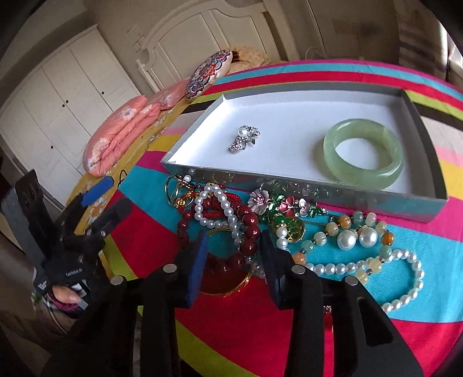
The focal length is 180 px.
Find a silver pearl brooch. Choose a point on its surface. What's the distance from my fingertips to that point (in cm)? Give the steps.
Where the fingertips would meet: at (234, 241), depth ~ 12.9 cm
Silver pearl brooch: at (244, 138), depth ~ 20.7 cm
Ahead = object depth - fingertip depth = 20.7 - 12.9 = 7.8 cm
Right of the fingertips ~ 1.3 cm
Down from the fingertips ~ -10.0 cm
Total distance = sqrt(ahead**2 + right**2 + down**2) = sqrt(7.8**2 + 1.3**2 + (-10.0)**2) = 12.7 cm
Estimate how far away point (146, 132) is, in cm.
104.4
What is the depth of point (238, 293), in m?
0.12
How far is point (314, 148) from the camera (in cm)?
16.2
